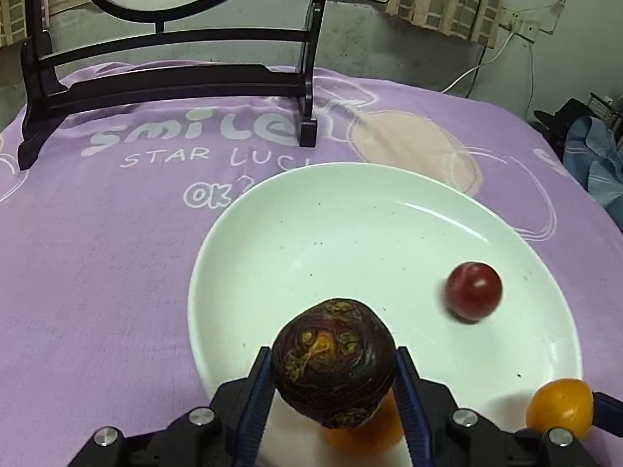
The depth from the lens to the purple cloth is 0.168 metres.
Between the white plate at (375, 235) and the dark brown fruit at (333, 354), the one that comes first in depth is the dark brown fruit.
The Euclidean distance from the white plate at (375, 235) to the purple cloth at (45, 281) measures 0.249 metres.
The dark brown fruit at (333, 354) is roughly 0.042 metres across.
